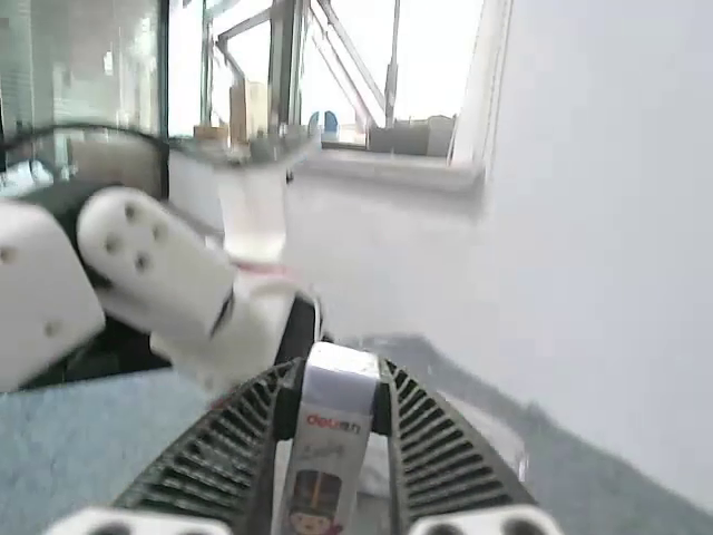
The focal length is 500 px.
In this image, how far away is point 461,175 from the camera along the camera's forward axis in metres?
0.661

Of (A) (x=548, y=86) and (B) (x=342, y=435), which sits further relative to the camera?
(A) (x=548, y=86)

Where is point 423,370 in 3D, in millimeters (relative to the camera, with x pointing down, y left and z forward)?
(143, -79, 700)

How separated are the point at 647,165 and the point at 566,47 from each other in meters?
0.158

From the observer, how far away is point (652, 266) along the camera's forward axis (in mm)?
473

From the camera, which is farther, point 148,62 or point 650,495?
point 148,62

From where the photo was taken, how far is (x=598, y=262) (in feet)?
1.704

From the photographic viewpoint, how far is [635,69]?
1.551 ft

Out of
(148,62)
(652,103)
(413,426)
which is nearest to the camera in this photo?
(413,426)

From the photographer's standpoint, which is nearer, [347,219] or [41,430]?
[41,430]

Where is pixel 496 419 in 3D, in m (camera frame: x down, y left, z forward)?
(0.179, -0.153, 0.596)

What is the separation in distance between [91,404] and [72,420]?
3.2 cm

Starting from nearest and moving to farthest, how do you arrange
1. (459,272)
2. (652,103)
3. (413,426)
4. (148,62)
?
(413,426) → (652,103) → (459,272) → (148,62)

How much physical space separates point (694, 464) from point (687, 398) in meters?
0.062

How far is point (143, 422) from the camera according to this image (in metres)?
0.494

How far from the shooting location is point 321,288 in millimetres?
1009

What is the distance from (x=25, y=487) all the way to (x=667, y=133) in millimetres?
622

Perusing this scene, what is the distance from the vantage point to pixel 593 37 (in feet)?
1.658

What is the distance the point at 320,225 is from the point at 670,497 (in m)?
0.708

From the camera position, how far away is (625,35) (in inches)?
18.81

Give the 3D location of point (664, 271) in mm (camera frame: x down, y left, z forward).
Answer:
(3, -274, 464)

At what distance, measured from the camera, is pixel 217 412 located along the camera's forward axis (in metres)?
0.100

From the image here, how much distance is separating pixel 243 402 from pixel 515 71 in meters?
0.584
